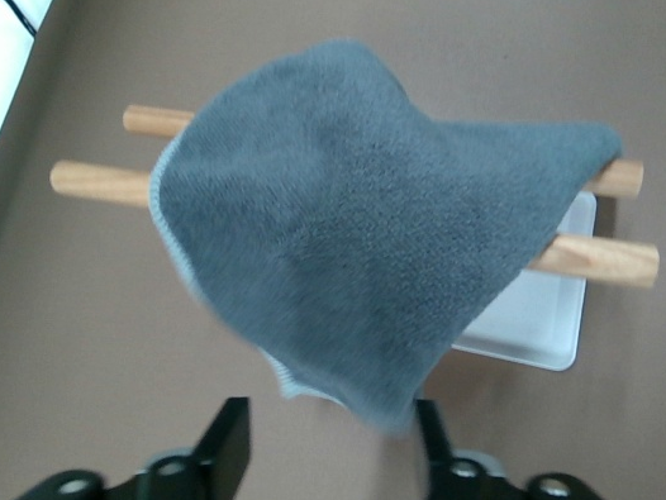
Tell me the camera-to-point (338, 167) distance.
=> I'd say 170 mm.
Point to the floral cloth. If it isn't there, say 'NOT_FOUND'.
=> NOT_FOUND
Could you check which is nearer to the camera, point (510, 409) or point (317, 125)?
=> Point (317, 125) sits closer.
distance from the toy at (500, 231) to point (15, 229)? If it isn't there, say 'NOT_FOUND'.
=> NOT_FOUND
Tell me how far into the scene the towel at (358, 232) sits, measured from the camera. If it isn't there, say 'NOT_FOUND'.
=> Estimated at 163 mm.
